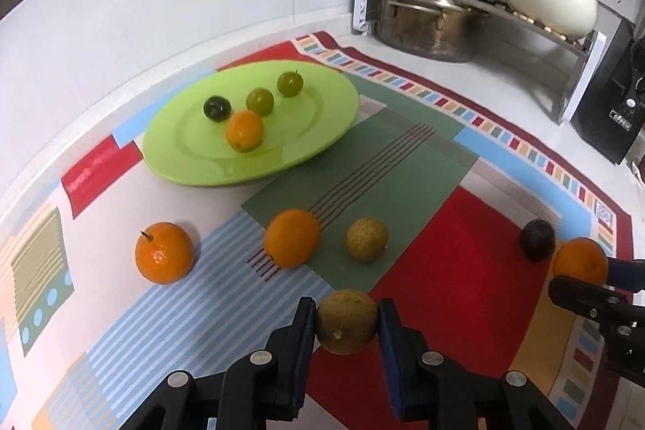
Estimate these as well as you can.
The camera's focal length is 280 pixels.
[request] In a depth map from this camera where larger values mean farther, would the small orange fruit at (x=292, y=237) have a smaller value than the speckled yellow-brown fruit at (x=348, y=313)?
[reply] no
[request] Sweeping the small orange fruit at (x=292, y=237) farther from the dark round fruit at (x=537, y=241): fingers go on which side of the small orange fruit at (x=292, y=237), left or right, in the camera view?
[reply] right
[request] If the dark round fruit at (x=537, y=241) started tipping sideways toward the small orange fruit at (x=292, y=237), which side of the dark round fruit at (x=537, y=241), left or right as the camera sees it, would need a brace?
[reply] left
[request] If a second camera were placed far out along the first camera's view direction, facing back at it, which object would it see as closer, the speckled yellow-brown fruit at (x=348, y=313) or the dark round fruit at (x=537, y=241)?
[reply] the dark round fruit
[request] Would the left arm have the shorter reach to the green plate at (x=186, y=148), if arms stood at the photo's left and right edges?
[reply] yes
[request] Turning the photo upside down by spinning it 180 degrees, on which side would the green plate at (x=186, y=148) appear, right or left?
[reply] right
